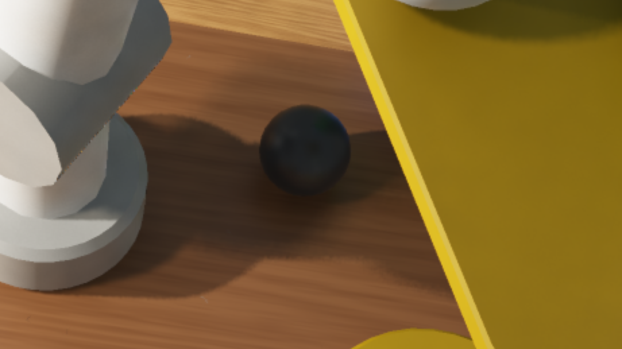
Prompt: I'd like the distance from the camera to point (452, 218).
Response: Approx. 347 millimeters

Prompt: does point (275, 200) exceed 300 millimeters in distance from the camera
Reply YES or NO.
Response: YES

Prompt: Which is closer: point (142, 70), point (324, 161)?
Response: Point (142, 70)

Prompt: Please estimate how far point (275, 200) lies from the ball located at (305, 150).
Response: Approx. 40 millimeters

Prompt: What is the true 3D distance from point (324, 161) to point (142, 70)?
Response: Approx. 121 millimeters

